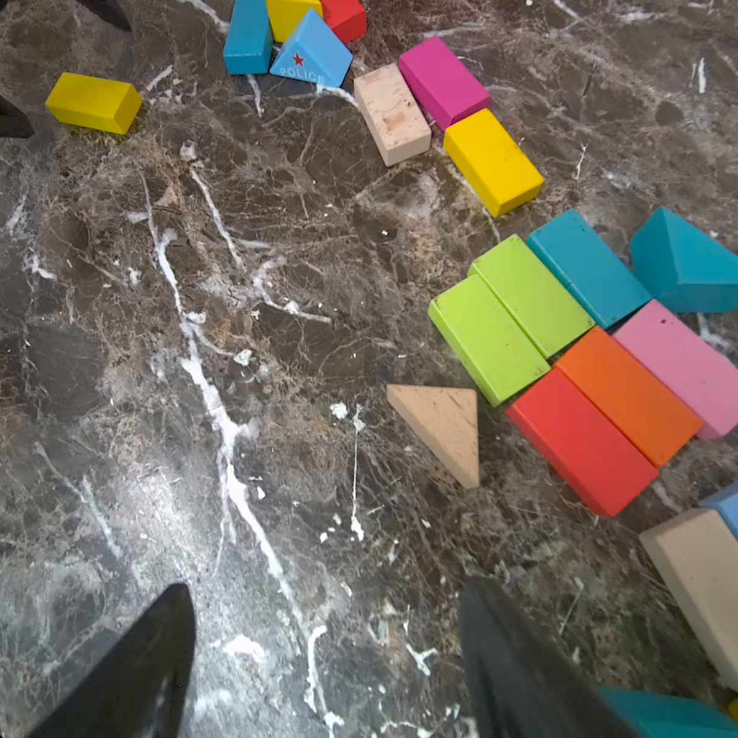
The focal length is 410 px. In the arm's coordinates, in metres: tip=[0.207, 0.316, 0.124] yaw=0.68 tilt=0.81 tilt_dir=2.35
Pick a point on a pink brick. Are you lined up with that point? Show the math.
Pink brick: at (670, 349)
Where the gripper would land if lowered vertically: (356, 561)
Error right in the picture ≈ 0.152 m
Error up in the picture ≈ 0.089 m
Picture right, in the arm's axes = (cos(yaw), sin(yaw)) = (cos(0.68), sin(0.68)) = (0.778, 0.629)
Picture up, in the arm's axes = (-sin(yaw), cos(yaw)) = (-0.629, 0.778)
Move = error right · picture right + error up · picture up = 0.152 · (0.778, 0.629) + 0.089 · (-0.629, 0.778) = (0.062, 0.165) m
New position = tip + move = (0.207, 0.316) + (0.062, 0.165) = (0.269, 0.481) m
Length of the move = √(0.062² + 0.165²) = 0.176 m
Lined up (within 0.02 m)? 0.176 ≥ 0.02, so no
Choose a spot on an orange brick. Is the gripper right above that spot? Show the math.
Orange brick: at (624, 390)
Where the gripper would land if lowered vertically: (356, 561)
Error right in the picture ≈ 0.128 m
Error up in the picture ≈ 0.071 m
Picture right, in the arm's axes = (cos(yaw), sin(yaw)) = (cos(0.68), sin(0.68)) = (0.778, 0.629)
Picture up, in the arm's axes = (-sin(yaw), cos(yaw)) = (-0.629, 0.778)
Move = error right · picture right + error up · picture up = 0.128 · (0.778, 0.629) + 0.071 · (-0.629, 0.778) = (0.055, 0.136) m
New position = tip + move = (0.207, 0.316) + (0.055, 0.136) = (0.262, 0.452) m
Length of the move = √(0.055² + 0.136²) = 0.147 m
Lined up (within 0.02 m)? 0.147 ≥ 0.02, so no
